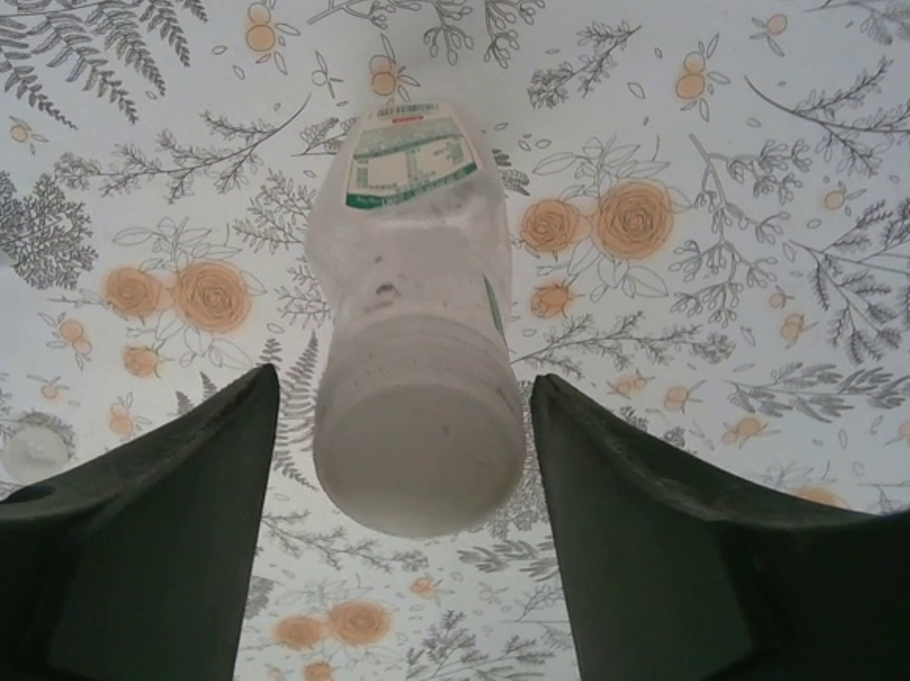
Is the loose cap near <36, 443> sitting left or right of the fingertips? left
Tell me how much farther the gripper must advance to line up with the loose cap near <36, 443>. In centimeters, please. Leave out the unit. 8.3
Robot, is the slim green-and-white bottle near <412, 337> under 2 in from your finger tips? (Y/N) Y
